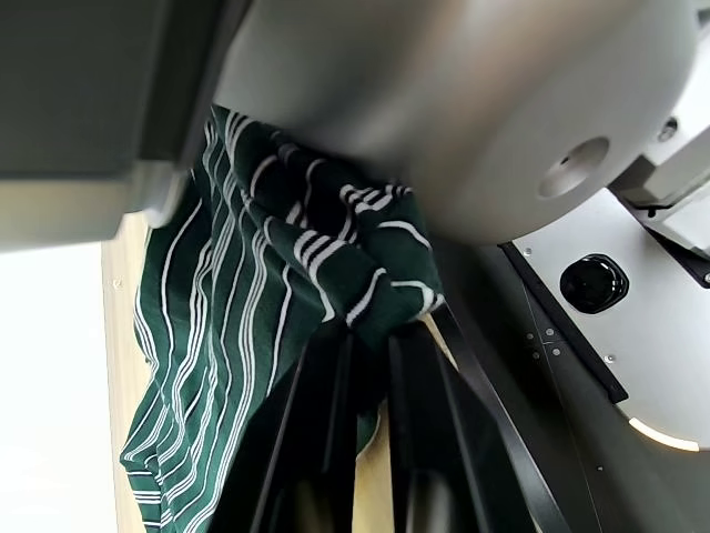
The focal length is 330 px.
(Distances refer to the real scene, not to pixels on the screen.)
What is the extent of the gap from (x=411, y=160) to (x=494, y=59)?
0.028 m

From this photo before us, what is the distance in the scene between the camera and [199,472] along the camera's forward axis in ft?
0.612

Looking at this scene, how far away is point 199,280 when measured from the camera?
18.3 centimetres

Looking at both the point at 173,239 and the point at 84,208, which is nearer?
the point at 84,208

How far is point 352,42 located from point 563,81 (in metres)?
0.054

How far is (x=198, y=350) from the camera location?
188mm

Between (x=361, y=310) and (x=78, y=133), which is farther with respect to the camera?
(x=361, y=310)

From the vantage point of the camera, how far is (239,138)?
4.42 inches

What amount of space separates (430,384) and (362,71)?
0.236 ft

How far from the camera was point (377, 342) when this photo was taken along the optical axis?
7.5cm

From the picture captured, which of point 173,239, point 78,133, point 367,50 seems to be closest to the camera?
point 78,133

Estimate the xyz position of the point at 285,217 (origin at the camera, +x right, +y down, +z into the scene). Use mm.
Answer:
(-23, -21, 102)

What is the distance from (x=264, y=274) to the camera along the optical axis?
0.392 ft

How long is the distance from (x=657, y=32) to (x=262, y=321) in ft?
0.459

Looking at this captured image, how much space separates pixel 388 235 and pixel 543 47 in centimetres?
5.4

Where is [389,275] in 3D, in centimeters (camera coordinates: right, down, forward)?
(0.7, -0.3, 8.1)

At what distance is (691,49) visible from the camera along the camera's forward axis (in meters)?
0.097

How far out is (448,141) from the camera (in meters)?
0.091

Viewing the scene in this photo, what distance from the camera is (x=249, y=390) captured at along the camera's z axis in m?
0.134

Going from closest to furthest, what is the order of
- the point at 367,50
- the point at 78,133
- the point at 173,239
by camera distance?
1. the point at 78,133
2. the point at 367,50
3. the point at 173,239

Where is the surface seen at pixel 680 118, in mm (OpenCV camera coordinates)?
(123, -65, 127)

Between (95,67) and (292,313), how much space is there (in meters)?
0.077
